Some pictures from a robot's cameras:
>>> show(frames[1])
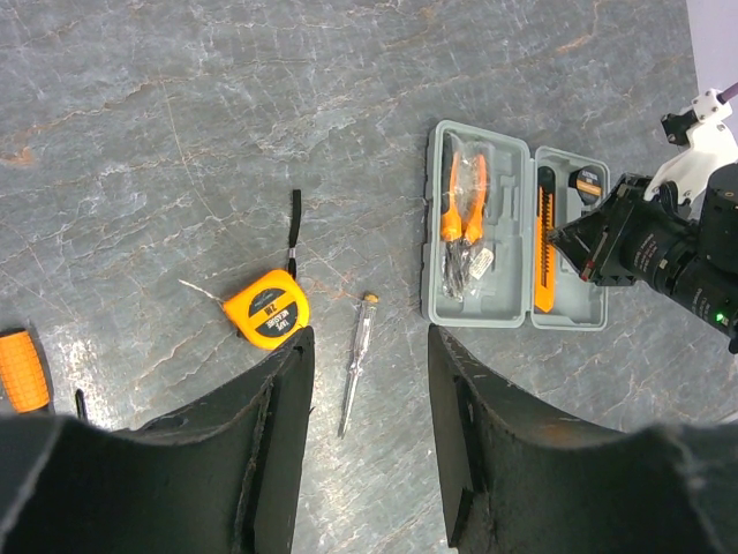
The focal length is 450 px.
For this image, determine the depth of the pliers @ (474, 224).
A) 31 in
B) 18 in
B
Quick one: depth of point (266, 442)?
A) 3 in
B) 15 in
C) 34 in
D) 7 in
A
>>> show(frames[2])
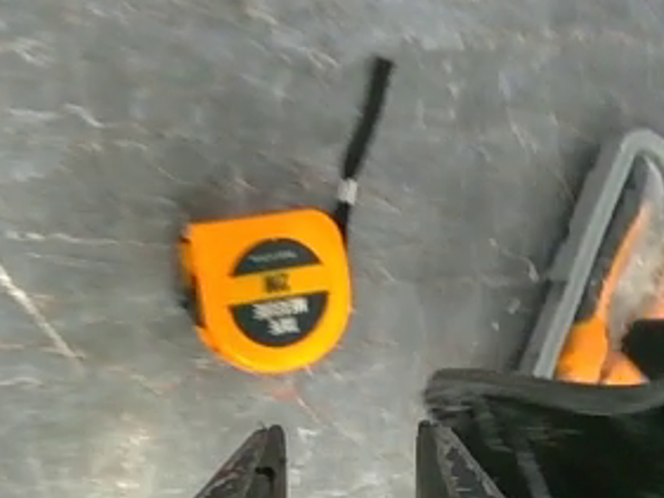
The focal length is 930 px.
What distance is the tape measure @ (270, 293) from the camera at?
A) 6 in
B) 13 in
B
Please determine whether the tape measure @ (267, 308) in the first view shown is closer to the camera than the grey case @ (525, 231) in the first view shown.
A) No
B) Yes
B
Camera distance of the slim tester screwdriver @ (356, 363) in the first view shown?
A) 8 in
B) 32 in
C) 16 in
C
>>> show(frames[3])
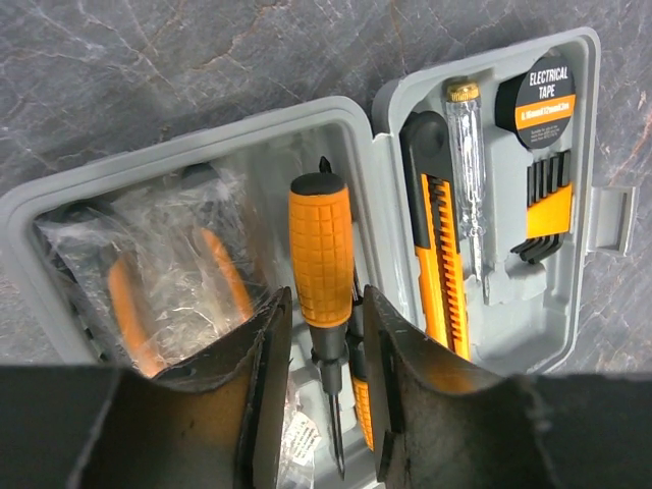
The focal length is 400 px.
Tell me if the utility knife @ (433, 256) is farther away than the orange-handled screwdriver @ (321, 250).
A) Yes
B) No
A
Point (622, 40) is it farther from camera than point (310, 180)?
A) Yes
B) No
A
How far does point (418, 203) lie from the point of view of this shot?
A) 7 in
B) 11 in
A
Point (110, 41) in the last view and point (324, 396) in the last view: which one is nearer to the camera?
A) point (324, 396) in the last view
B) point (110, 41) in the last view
B
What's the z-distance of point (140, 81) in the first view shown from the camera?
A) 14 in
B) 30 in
A
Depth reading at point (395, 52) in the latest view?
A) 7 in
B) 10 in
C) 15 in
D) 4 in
A
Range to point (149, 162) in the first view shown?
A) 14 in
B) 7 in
A
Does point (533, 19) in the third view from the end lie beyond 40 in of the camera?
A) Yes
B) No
B
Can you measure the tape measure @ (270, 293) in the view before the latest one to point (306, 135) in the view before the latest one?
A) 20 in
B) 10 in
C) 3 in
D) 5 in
C
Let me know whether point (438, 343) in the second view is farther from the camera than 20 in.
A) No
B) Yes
A
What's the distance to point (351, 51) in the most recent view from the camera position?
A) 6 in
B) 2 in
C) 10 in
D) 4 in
A
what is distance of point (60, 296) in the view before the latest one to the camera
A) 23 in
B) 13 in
B
